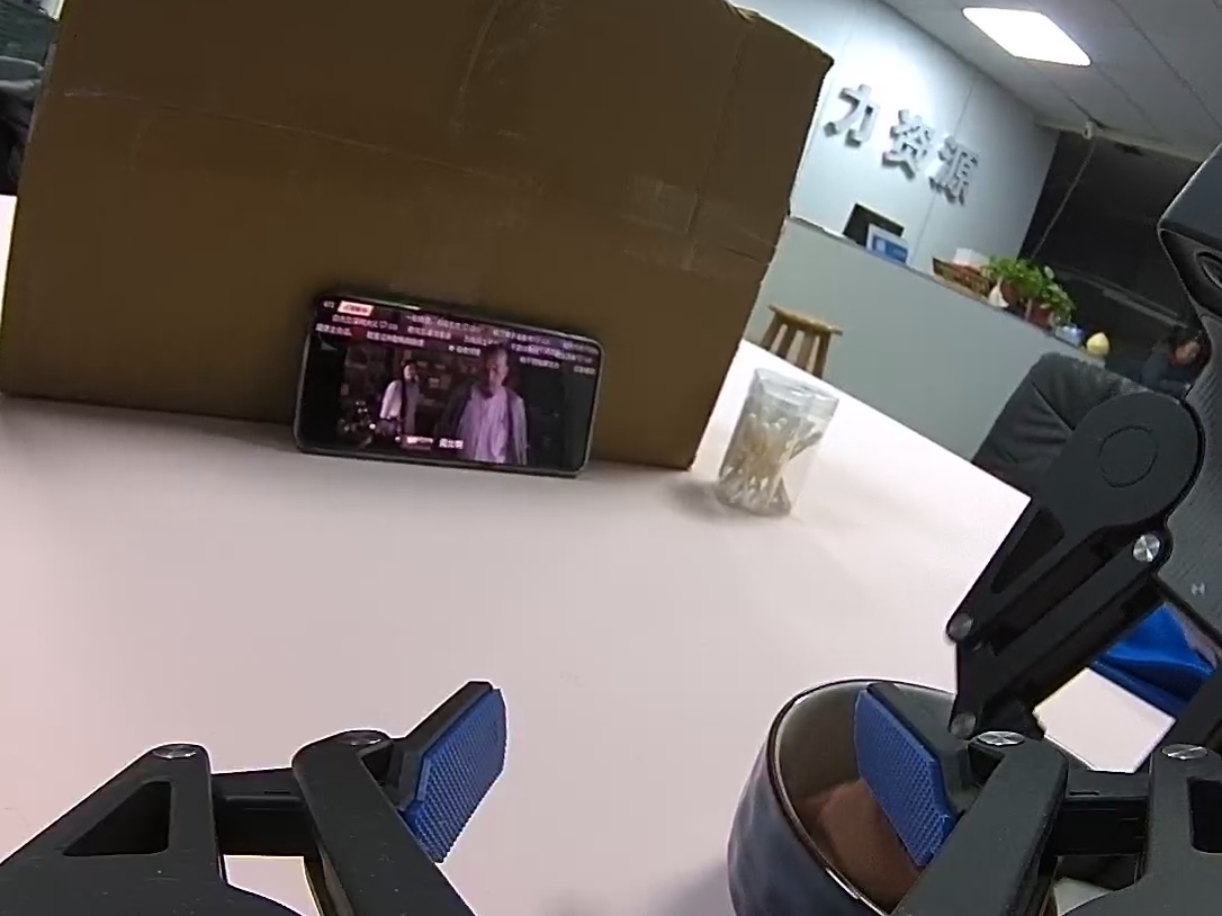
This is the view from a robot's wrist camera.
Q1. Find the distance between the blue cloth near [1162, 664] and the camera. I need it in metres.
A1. The camera is 0.426 metres from the blue cloth near [1162, 664].

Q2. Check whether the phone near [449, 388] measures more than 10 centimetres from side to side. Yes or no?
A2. no

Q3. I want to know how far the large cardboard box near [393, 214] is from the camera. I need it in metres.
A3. That's 0.365 metres.

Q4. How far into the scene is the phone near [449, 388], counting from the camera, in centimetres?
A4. Maybe 40.0 centimetres.

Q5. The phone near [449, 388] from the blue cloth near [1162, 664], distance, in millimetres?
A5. Close to 422 millimetres.

